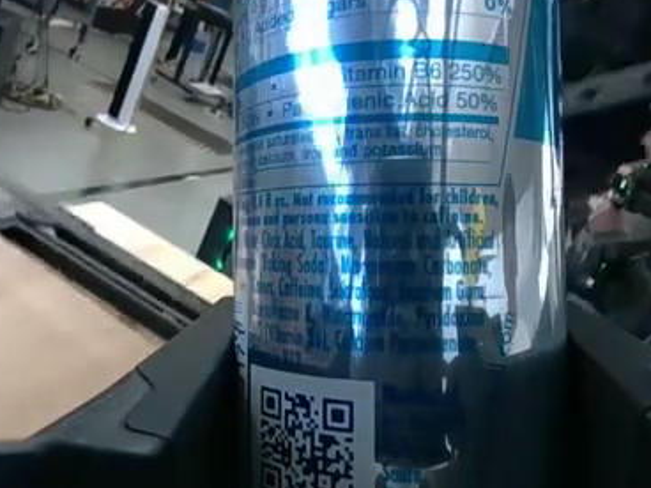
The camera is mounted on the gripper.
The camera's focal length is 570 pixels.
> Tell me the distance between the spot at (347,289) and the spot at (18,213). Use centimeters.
They're about 64.7 cm apart.
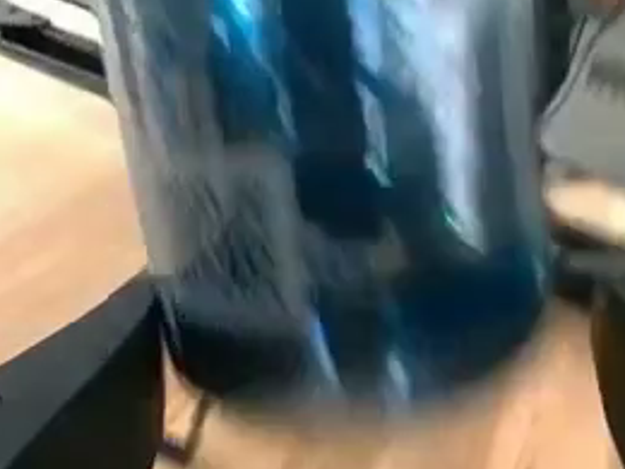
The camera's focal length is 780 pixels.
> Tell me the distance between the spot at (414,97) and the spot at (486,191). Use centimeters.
They're about 1.4 cm apart.
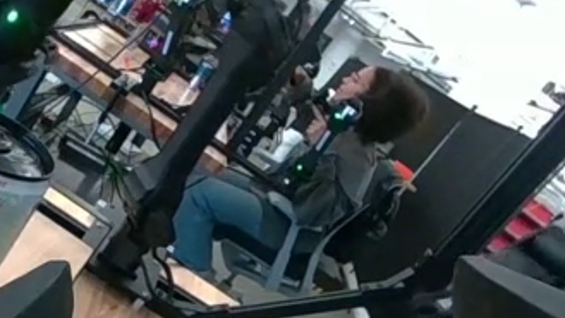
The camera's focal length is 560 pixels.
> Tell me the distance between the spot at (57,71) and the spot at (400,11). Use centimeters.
They're about 421.6 cm apart.
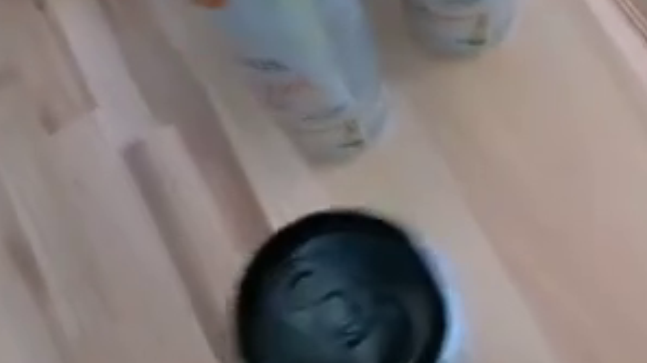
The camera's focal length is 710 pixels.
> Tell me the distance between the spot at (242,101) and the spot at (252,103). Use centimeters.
They're about 0.6 cm apart.
